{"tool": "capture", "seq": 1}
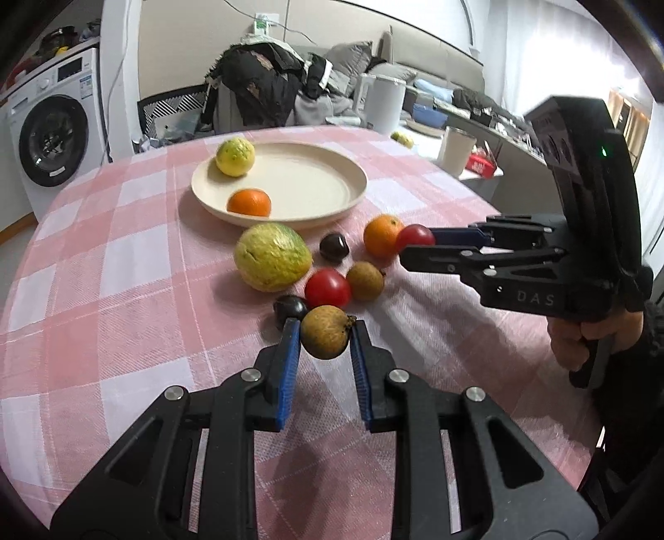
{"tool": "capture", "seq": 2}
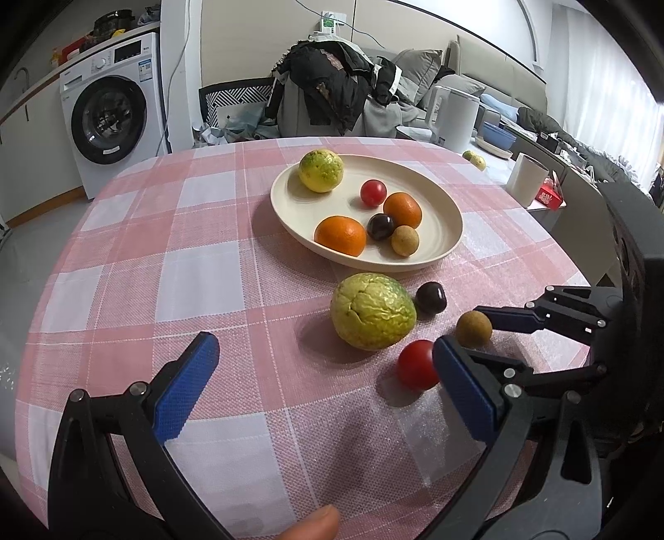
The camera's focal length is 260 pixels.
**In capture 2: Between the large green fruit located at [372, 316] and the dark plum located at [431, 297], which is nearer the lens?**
Closer: the large green fruit

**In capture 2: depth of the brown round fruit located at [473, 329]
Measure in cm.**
I'd estimate 14.5 cm.

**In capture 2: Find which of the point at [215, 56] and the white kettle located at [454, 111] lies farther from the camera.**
It's the point at [215, 56].

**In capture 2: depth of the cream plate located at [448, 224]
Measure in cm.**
Around 25.1 cm.

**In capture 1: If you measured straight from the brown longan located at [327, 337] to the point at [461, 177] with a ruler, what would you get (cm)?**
Straight line: 73.5 cm.

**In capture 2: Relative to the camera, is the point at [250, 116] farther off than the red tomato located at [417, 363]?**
Yes

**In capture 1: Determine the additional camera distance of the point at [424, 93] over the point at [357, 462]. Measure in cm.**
Roughly 125.2 cm.

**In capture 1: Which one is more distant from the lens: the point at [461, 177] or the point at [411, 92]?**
The point at [411, 92] is deeper.

